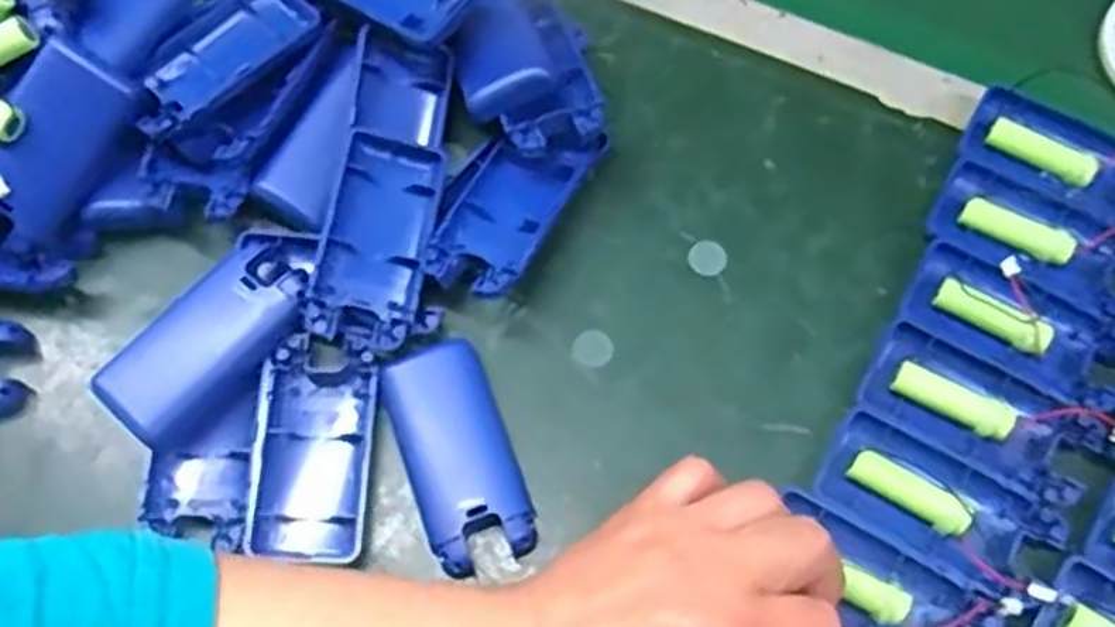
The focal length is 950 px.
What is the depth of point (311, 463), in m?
0.39
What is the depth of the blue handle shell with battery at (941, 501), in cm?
38.7
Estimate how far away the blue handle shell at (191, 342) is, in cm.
40.7
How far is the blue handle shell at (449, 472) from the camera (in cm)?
39.5
